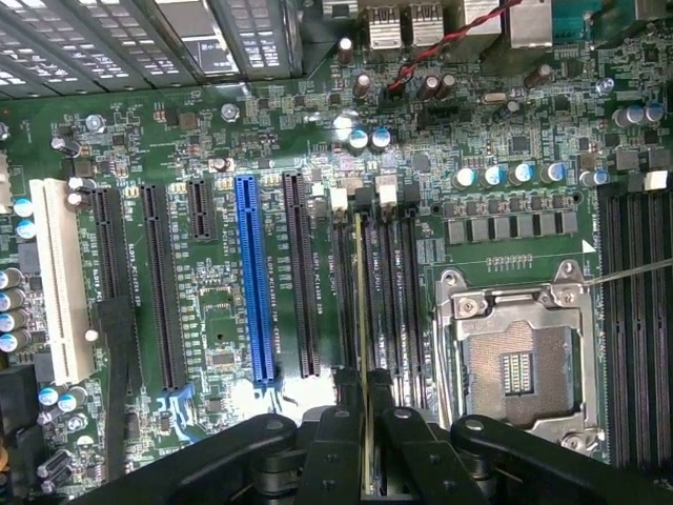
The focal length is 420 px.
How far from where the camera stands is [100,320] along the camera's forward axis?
6.22 inches

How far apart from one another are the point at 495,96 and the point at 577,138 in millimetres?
44

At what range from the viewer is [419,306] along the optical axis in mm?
189

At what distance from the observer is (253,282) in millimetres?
181

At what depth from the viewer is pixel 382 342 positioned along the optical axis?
189 millimetres

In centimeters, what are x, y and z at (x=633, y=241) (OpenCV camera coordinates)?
(13.9, -0.8, 19.1)

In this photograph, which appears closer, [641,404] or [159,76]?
[159,76]

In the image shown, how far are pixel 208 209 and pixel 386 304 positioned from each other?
89 millimetres

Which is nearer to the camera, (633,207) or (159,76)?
(159,76)

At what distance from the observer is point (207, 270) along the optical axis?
18.6 centimetres

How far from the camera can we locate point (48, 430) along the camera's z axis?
18.6 centimetres

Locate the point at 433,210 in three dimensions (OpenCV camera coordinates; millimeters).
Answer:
(45, -21, 188)

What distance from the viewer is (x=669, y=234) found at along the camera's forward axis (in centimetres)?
19.2

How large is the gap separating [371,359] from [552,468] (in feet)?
0.362

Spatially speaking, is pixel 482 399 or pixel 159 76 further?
pixel 482 399

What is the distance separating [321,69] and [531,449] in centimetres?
16.5

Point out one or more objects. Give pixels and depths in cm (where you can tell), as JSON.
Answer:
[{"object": "processor socket", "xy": [514, 367], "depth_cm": 19.2}, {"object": "ram", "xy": [362, 315]}]

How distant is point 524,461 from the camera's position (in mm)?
88
